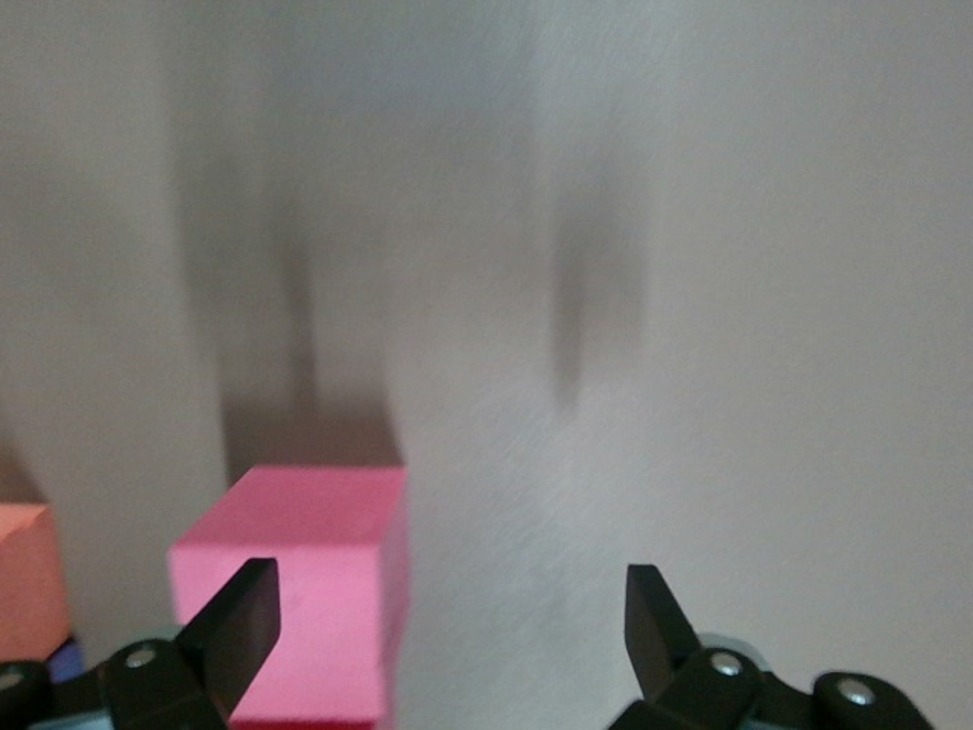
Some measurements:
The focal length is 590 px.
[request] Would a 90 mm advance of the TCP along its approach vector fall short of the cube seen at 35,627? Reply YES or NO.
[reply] NO
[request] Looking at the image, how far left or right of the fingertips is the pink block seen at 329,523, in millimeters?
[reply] My estimate is 39 mm left.
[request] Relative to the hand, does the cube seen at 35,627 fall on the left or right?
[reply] Left, judging by the image.
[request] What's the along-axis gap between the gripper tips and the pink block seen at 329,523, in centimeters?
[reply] Close to 1.4 cm.
